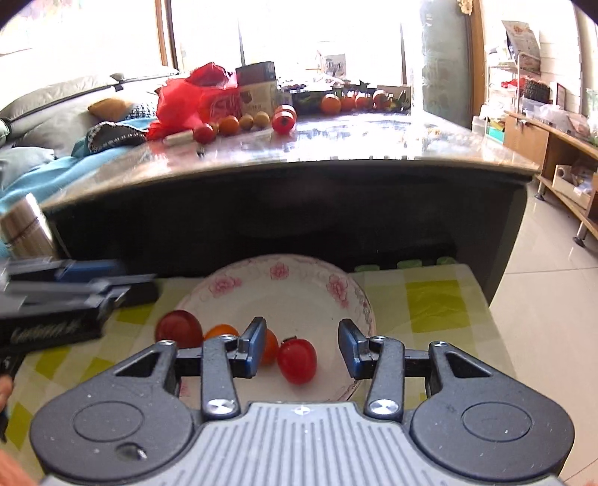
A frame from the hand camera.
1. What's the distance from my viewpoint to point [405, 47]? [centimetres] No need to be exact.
Estimated at 182 cm.
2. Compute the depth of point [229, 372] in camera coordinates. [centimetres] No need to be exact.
It's about 7 cm away.
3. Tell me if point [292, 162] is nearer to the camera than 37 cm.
Yes
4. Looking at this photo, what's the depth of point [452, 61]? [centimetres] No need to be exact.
Looks like 181 cm.
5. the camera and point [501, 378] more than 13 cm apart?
No
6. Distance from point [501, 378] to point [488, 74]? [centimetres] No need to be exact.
It's about 242 cm.
